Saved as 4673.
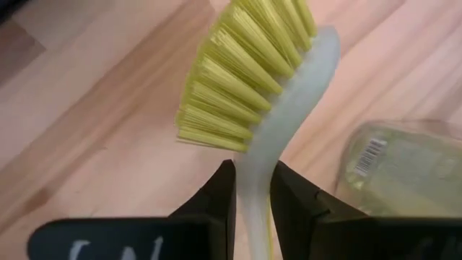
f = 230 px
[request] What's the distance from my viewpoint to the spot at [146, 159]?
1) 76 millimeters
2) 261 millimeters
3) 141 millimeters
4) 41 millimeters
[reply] 3
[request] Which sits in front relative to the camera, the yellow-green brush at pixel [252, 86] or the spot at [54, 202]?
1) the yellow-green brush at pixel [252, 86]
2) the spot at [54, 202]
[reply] 1
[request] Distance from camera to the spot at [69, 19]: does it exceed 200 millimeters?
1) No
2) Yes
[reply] 1
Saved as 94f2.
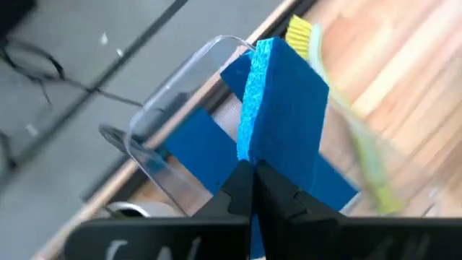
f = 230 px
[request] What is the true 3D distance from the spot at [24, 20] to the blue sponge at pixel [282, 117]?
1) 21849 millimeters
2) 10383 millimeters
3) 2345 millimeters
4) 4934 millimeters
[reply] 3
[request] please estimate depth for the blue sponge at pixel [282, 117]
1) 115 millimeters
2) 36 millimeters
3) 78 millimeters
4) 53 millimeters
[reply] 1
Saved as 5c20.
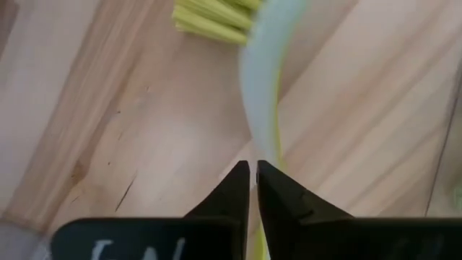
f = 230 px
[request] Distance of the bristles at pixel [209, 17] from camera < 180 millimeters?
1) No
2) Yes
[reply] 2
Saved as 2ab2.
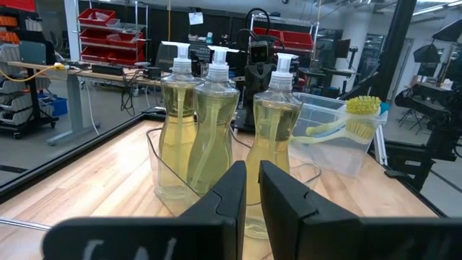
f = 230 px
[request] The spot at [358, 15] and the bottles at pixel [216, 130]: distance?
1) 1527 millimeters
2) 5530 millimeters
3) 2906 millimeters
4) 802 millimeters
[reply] 2
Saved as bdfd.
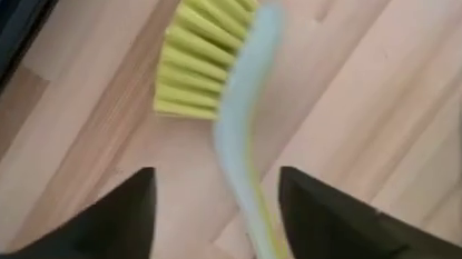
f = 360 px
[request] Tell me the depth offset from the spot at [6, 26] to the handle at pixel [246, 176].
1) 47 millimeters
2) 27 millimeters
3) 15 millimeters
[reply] 1
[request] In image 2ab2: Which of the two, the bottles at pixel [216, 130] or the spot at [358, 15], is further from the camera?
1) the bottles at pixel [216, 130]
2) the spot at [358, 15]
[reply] 2
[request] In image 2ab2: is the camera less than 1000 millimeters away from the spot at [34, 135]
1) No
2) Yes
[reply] 1
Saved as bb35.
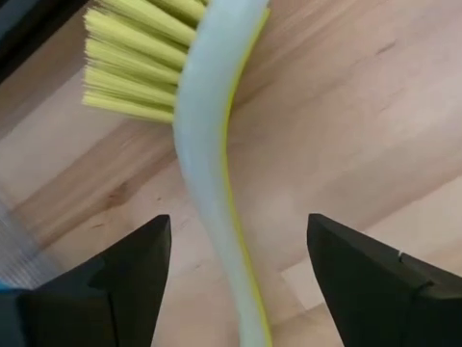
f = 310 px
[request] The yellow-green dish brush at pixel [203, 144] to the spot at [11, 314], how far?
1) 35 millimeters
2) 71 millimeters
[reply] 2
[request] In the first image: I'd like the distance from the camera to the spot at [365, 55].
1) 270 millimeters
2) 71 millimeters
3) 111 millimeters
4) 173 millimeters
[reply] 4
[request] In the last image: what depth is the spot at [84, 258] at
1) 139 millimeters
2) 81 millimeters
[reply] 1
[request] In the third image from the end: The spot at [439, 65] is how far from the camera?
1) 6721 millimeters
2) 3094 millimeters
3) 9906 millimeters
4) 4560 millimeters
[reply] 4
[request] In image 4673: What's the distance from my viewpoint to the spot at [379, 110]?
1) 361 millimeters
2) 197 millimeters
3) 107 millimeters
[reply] 2
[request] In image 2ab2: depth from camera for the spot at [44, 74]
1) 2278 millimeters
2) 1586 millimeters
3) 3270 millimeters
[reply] 1
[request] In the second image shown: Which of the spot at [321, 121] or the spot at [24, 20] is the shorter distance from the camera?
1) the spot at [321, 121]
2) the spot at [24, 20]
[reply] 1
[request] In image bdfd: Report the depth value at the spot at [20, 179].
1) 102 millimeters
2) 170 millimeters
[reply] 2
